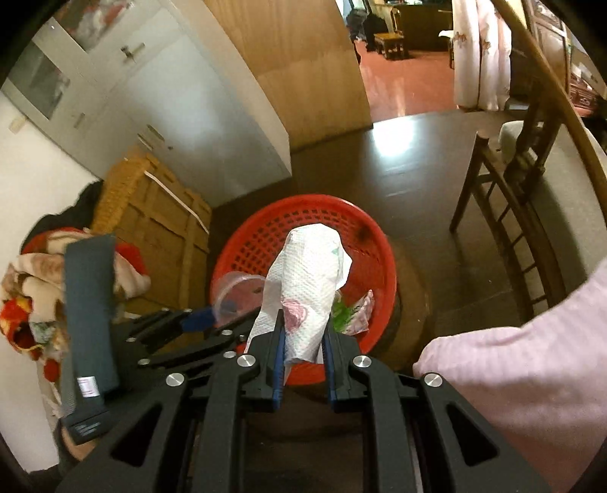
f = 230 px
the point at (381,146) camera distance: 105.8cm.
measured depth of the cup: 18.7cm.
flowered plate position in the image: Flowered plate not visible.
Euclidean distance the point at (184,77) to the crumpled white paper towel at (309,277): 86.7cm.
